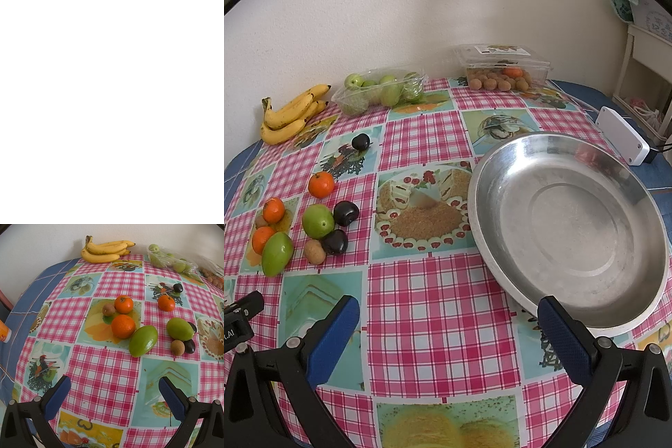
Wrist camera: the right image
Q: What depth does the camera see the big empty metal bowl at column 568, row 220 at (cm)? Leave out the unit.
A: 19.9
Q: Let me know the depth of the surface at column 424, row 55. Give it in cm. Leave out the unit.
A: 37.9
Q: Q: distance between the surface at column 539, row 188 and the big empty metal bowl at column 568, row 220 (cm)? Leave out the unit.
A: 5.1
Q: Taking depth into account, what's the distance between the surface at column 363, row 394 and the surface at column 424, row 55 (cm)? Leave out the unit.
A: 59.9
Q: Tell which is farther away: the surface at column 539, row 188 or the surface at column 386, row 68.
A: surface at column 386, row 68
